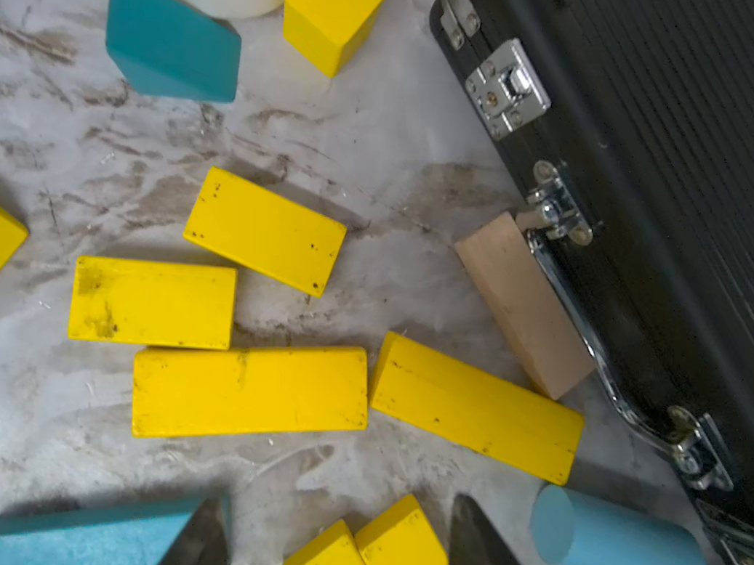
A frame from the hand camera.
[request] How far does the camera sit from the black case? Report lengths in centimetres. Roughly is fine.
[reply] I'd say 18 cm.
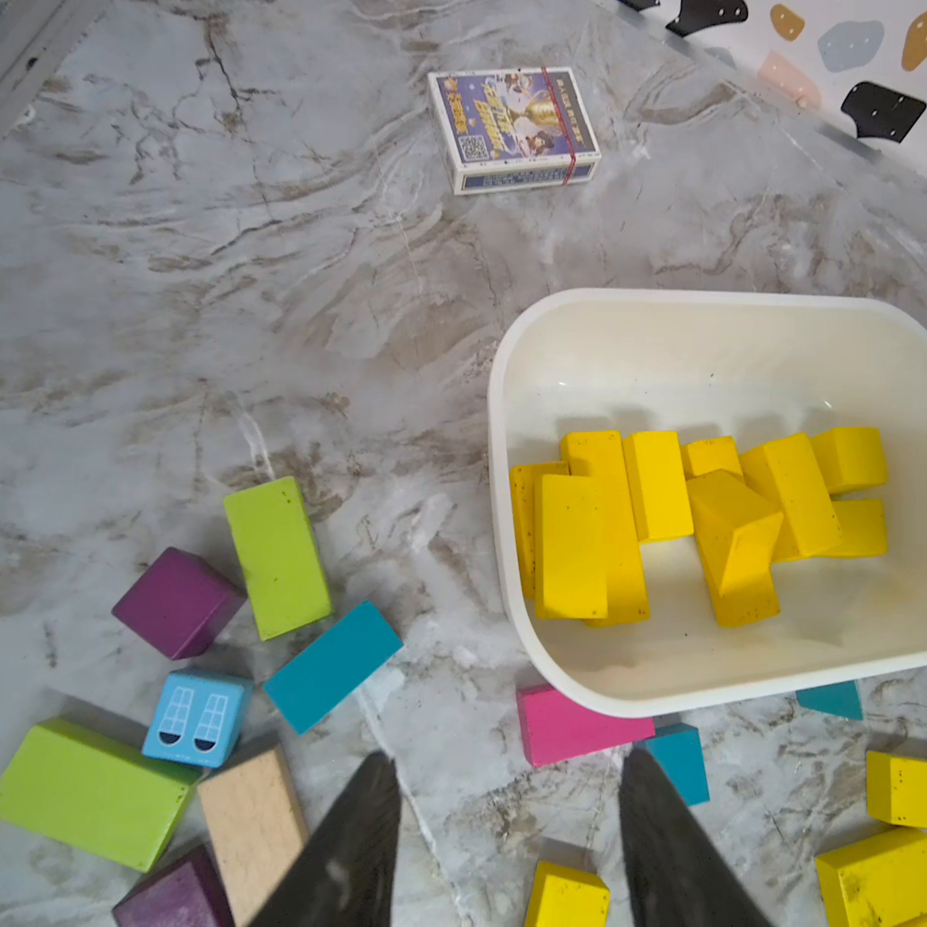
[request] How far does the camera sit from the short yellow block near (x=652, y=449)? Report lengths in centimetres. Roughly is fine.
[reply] I'd say 25 cm.
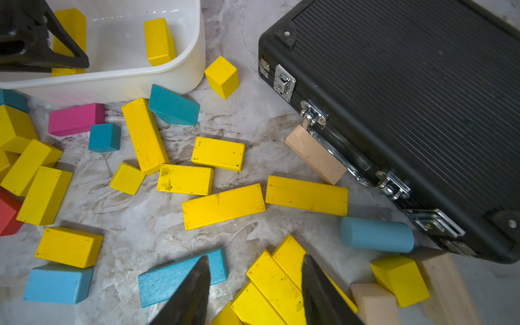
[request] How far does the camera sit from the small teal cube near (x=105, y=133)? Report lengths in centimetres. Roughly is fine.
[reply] I'd say 23 cm.
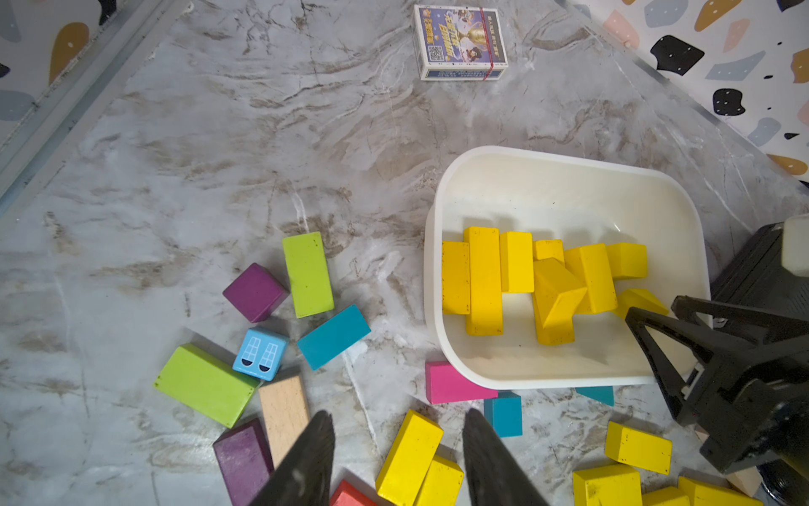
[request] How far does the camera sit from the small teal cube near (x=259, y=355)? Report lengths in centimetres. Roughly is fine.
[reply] I'd say 20 cm.
